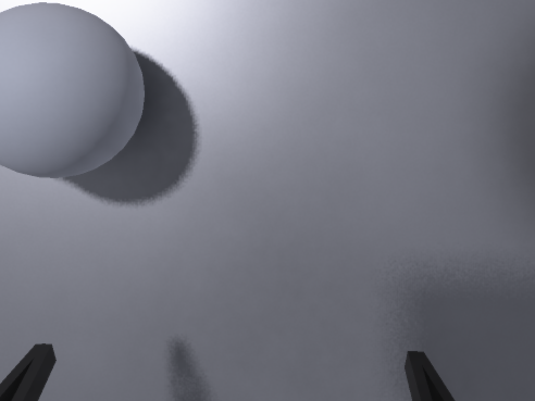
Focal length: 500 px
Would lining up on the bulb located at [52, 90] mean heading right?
nope
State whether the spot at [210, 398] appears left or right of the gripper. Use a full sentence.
The spot at [210, 398] lies to the gripper's left.
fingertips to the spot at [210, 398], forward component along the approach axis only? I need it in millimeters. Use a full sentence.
To be level with the spot at [210, 398], the gripper must still advance 32 mm.
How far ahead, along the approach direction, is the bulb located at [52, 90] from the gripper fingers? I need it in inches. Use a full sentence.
Along the tool axis, the bulb located at [52, 90] sits beyond the tool tip by 1.1 in.
